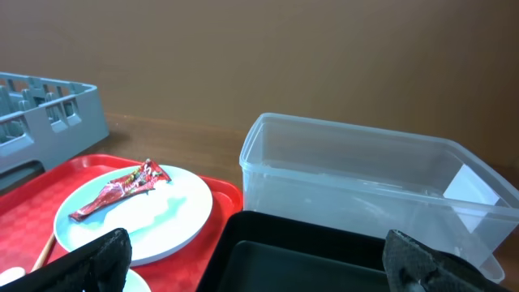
If the robot picked up the black tray located at <278, 254>, it would carry it to the plate located at <160, 238> by moving it to the left in the frame.
The vertical direction in the image that takes the gripper away from the black tray located at <278, 254> is up.
